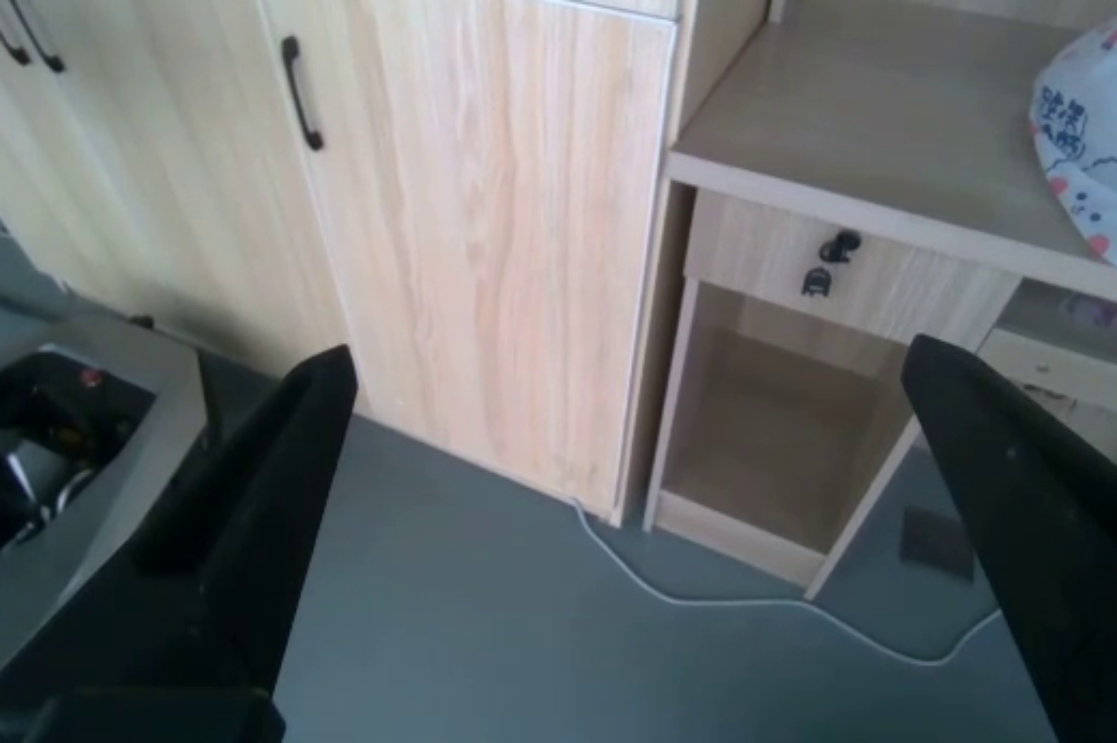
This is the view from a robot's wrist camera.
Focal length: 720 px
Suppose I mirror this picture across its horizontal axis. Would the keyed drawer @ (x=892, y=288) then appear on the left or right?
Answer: right
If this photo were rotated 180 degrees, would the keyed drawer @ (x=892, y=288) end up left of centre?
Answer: yes
